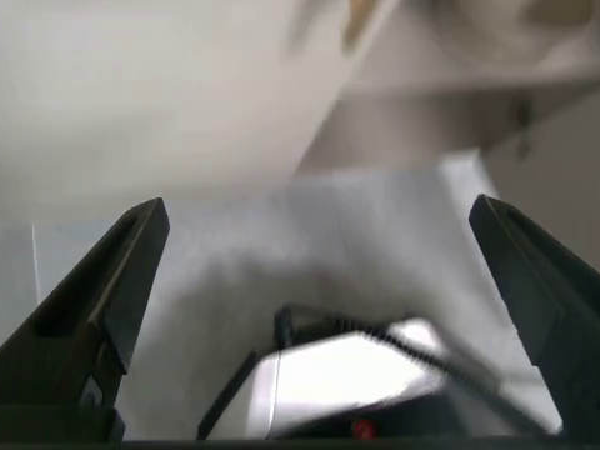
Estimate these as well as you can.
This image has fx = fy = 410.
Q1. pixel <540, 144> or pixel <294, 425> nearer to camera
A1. Pixel <294, 425>, I think.

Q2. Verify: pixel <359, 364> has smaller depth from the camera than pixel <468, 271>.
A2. yes

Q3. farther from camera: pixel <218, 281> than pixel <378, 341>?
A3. yes

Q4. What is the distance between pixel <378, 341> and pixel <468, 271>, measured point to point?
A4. The distance is about 41.2 cm.

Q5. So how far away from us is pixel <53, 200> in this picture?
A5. I'd say 52.9 cm.

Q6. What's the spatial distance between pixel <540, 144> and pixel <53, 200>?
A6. Just about 71.6 cm.

